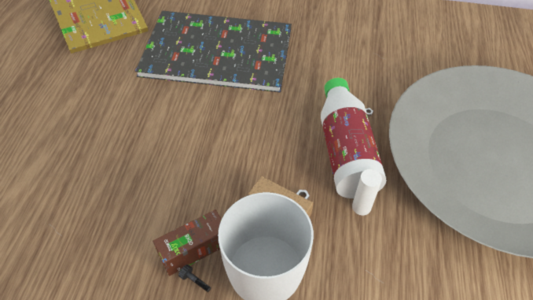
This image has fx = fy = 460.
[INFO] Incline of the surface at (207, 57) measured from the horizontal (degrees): 0 degrees
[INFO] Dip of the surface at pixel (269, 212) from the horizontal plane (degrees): 88 degrees
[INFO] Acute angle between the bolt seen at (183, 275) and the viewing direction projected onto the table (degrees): 54 degrees
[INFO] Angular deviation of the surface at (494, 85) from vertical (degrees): 63 degrees
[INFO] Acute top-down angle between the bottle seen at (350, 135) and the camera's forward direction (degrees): 6 degrees
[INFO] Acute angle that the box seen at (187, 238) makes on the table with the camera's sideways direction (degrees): 31 degrees
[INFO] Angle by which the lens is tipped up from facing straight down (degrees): 37 degrees
